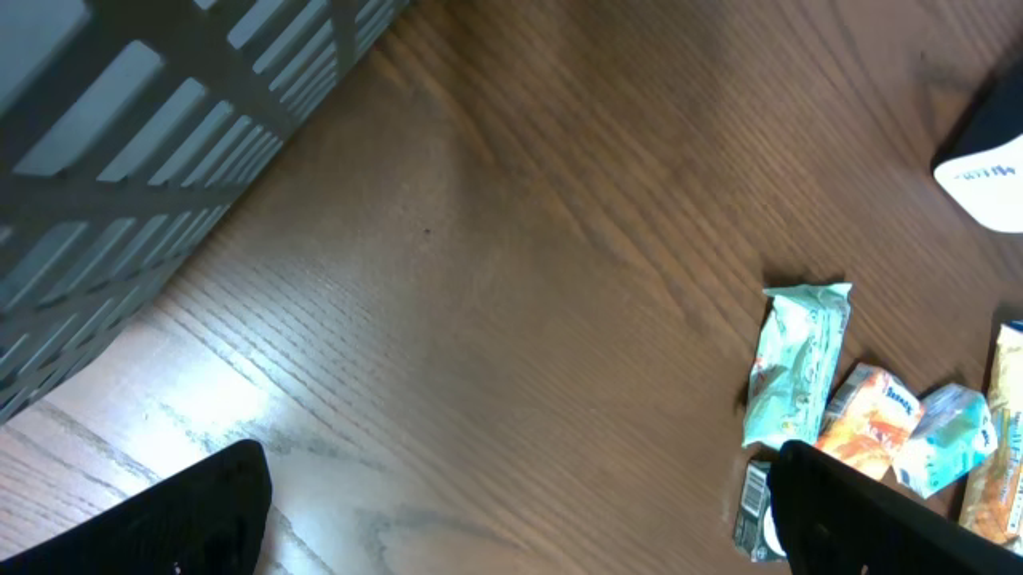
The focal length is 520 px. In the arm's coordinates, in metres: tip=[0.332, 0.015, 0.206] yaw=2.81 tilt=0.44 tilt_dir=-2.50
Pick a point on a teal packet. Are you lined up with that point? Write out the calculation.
Teal packet: at (808, 320)
Spot straight below the gripper: (419, 311)
Gap right in the picture ≈ 0.242 m
Gap up in the picture ≈ -0.008 m
Picture right, in the arm's axes = (cos(yaw), sin(yaw)) = (cos(2.81), sin(2.81)) = (-0.946, 0.326)
Picture up, in the arm's axes = (-sin(yaw), cos(yaw)) = (-0.326, -0.946)
Move = gap right · picture right + gap up · picture up = 0.242 · (-0.946, 0.326) + (-0.008) · (-0.326, -0.946) = (-0.226, 0.086) m
New position = tip + move = (0.332, 0.015) + (-0.226, 0.086) = (0.106, 0.101) m
Length of the move = √((-0.226)² + 0.086²) = 0.242 m
Lined up (within 0.02 m)? 0.242 ≥ 0.02, so no
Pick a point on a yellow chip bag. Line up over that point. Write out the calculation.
Yellow chip bag: at (875, 412)
Spot straight below the gripper: (419, 311)
Gap right in the picture ≈ 0.304 m
Gap up in the picture ≈ -0.074 m
Picture right, in the arm's axes = (cos(yaw), sin(yaw)) = (cos(2.81), sin(2.81)) = (-0.946, 0.326)
Picture up, in the arm's axes = (-sin(yaw), cos(yaw)) = (-0.326, -0.946)
Move = gap right · picture right + gap up · picture up = 0.304 · (-0.946, 0.326) + (-0.074) · (-0.326, -0.946) = (-0.263, 0.169) m
New position = tip + move = (0.332, 0.015) + (-0.263, 0.169) = (0.069, 0.184) m
Length of the move = √((-0.263)² + 0.169²) = 0.313 m
Lined up before moving (within 0.02 m)? 0.313 ≥ 0.02, so no
